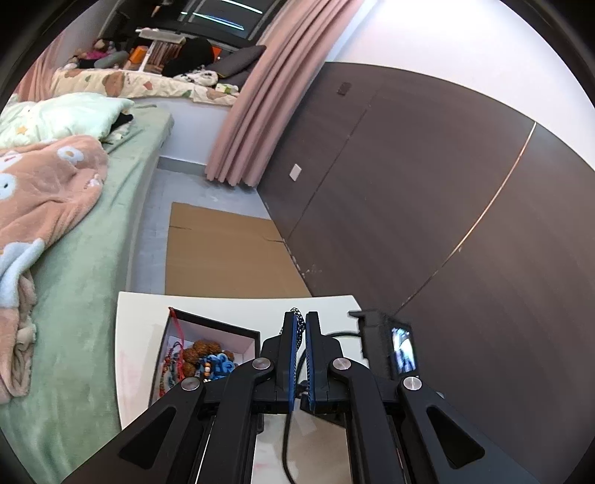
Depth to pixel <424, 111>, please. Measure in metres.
Roughly 0.67 metres.
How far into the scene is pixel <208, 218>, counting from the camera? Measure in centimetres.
Roughly 119 centimetres.
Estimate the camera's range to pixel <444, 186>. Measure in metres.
Roughly 0.63 metres.
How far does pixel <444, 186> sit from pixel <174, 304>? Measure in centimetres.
Roughly 80 centimetres.
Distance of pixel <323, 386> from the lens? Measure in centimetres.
Roughly 7 centimetres.
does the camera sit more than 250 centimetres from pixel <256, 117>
No.
